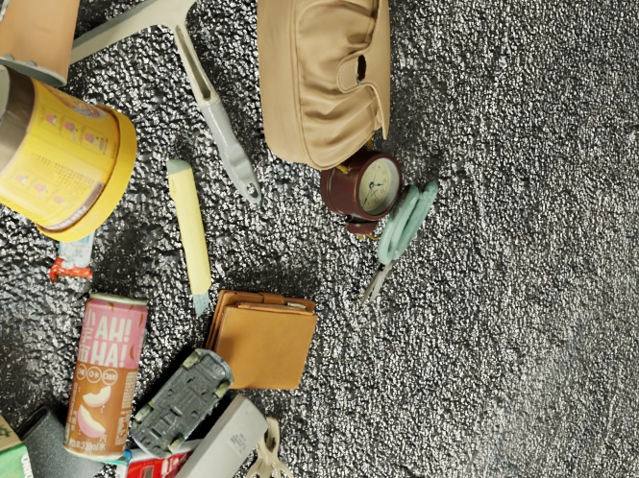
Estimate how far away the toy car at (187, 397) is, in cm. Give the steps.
Edges: (219, 355), (140, 449)
Real size parallel to the image plane ≈ 12.3 cm
Size in pixels = sqrt((219 - 140)^2 + (449 - 355)^2) = 123 px
Focal length ≈ 880 px
Distance = focal length * real size / size in pixels = 880 * 12.3 / 123 = 88.0 cm
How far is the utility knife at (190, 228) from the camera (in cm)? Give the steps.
Edges: (176, 159), (208, 307)
Real size parallel to the image plane ≈ 15.0 cm
Size in pixels = sqrt((208 - 176)^2 + (307 - 159)^2) = 151 px
Distance = focal length * real size / size in pixels = 880 * 15.0 / 151 = 87.4 cm
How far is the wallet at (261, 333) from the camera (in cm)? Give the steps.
Edges: (206, 339), (312, 339)
Real size parallel to the image plane ≈ 11.3 cm
Size in pixels = 312 - 206 = 106 px
Distance = focal length * real size / size in pixels = 880 * 11.3 / 106 = 93.8 cm
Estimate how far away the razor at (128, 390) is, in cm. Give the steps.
Edges: (145, 314), (127, 464)
Real size parallel to the image plane ≈ 14.8 cm
Size in pixels = sqrt((145 - 127)^2 + (464 - 314)^2) = 151 px
Distance = focal length * real size / size in pixels = 880 * 14.8 / 151 = 86.3 cm
